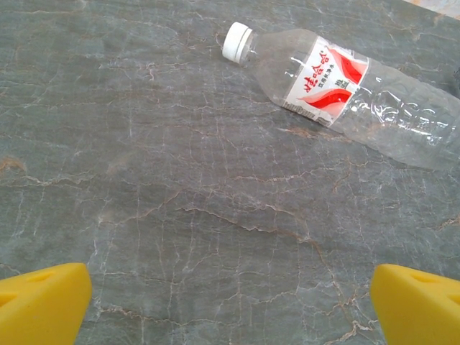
the white-capped bottle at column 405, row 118 offset from the gripper tips along pointing direction (centimetres):
16
TCP correction for the white-capped bottle (centimetres; use signs: + is right and down):
+14, -1
Cam view up-or-down from the tool axis for the red-and-white label:
up
gripper advance needed to reach the red-and-white label (centimetres):
17
lateral correction for the red-and-white label (centimetres; count right as positive):
+8
